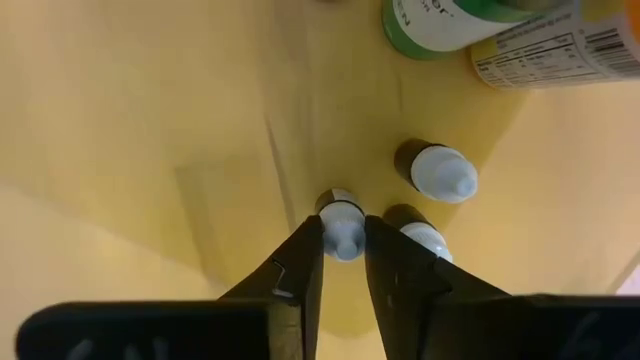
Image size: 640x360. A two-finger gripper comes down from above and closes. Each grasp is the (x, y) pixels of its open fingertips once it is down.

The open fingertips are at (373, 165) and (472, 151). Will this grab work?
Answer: Yes

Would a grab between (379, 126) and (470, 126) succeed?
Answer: No

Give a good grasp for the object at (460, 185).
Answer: [[353, 186], [492, 143]]

